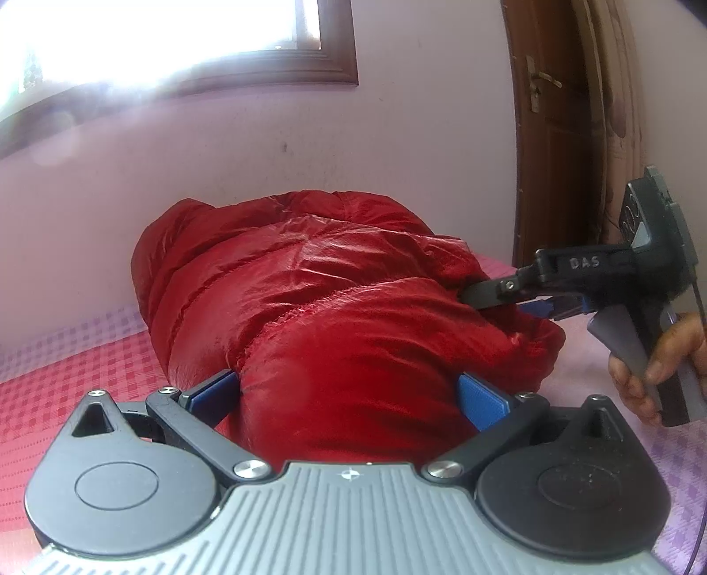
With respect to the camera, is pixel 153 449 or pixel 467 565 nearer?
pixel 467 565

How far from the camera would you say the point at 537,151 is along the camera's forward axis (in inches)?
28.97

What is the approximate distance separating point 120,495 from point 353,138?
1.860 feet

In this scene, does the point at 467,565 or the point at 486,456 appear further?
the point at 486,456

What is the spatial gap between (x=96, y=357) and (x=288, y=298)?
1.224 feet

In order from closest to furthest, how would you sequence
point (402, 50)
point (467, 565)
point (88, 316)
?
point (467, 565) → point (88, 316) → point (402, 50)

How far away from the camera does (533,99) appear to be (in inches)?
26.59

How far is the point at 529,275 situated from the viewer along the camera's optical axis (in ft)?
0.533

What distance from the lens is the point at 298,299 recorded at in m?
0.145

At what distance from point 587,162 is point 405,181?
2.593ft

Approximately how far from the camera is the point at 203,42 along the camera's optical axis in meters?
0.356

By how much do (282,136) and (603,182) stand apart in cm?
103.9

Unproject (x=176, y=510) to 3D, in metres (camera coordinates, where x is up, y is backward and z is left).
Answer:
(-0.040, -0.044, 0.032)

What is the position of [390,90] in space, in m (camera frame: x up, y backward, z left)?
(0.373, -0.517, -0.070)

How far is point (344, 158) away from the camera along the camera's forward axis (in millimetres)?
523

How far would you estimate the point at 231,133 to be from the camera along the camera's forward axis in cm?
41.9

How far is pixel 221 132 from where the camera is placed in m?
0.411

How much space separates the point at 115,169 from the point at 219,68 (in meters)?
0.210

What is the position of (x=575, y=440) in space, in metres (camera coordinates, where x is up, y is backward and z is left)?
(-0.036, -0.062, -0.056)

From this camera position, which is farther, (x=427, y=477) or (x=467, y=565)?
(x=427, y=477)

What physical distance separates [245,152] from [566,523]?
0.513 m

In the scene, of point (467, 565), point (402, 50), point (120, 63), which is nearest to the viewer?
point (467, 565)

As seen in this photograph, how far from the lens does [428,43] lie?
511 millimetres
